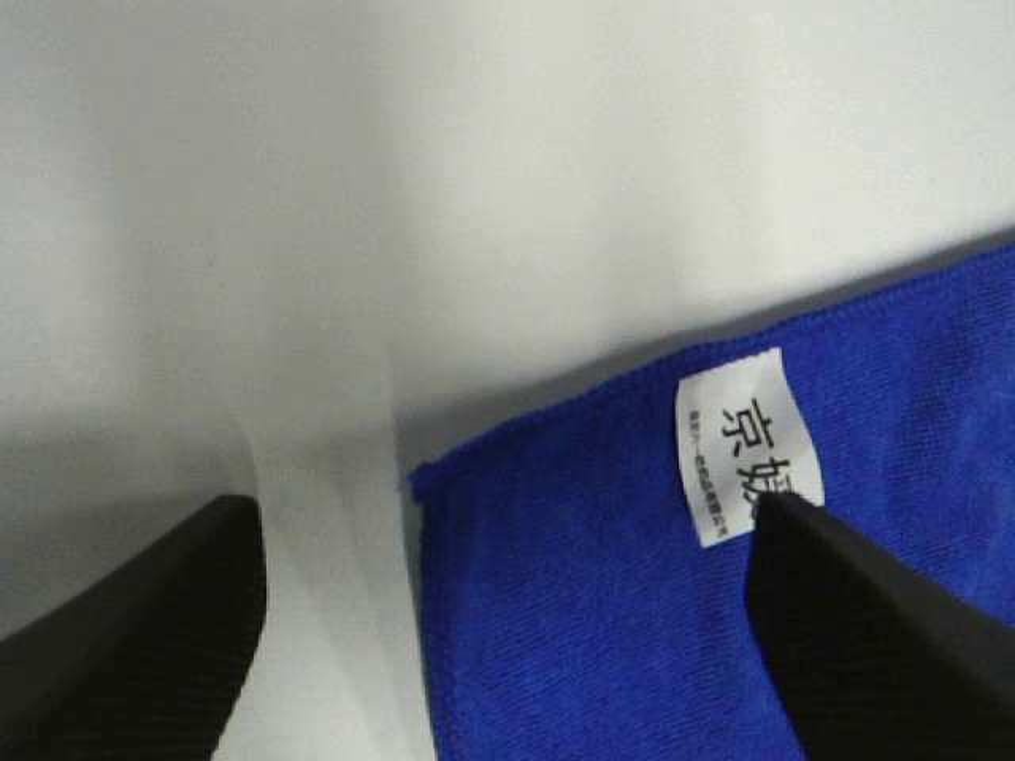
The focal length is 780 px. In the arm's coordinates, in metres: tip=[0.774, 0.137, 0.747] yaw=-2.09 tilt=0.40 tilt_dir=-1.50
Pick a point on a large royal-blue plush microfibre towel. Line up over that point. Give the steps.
Large royal-blue plush microfibre towel: pixel (587, 634)
Going straight down, the gripper lands at: (466, 510)
Error right in the picture ≈ 0.025 m
Error up in the picture ≈ -0.028 m
Picture right, in the arm's axes = (cos(yaw), sin(yaw)) = (cos(-2.09), sin(-2.09)) = (-0.496, -0.868)
Picture up, in the arm's axes = (-sin(yaw), cos(yaw)) = (0.868, -0.496)
Move = error right · picture right + error up · picture up = 0.025 · (-0.496, -0.868) + (-0.028) · (0.868, -0.496) = (-0.037, -0.008) m
Goal = tip + move = (0.774, 0.137) + (-0.037, -0.008) = (0.737, 0.129) m
Distance to move = √((-0.037)² + (-0.008)²) = 0.038 m
Lined up already (within 0.02 m)? 0.038 ≥ 0.02, so no
